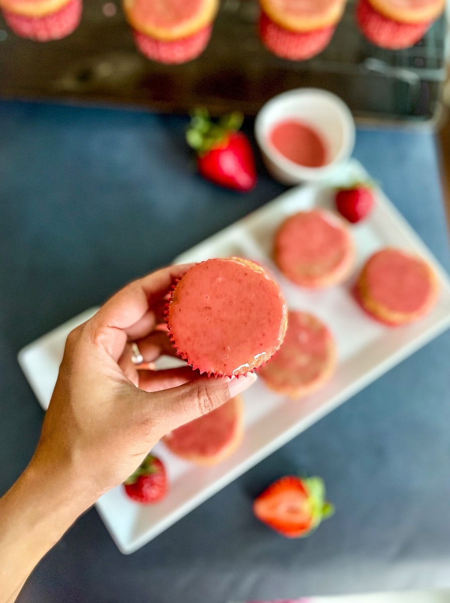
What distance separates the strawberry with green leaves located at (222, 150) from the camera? 56.5 cm.
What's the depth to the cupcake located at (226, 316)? 38.0 cm.
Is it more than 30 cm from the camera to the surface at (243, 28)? Yes.
